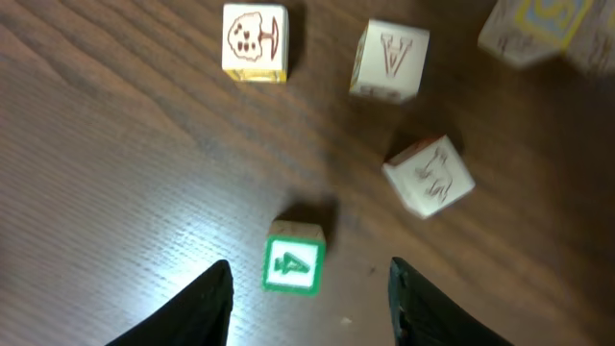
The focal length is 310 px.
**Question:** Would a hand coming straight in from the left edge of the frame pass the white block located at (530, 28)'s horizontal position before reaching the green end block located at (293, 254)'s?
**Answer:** no

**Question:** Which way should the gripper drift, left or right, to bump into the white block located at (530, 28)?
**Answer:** right

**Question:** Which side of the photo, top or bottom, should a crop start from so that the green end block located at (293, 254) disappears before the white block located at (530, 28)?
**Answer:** bottom

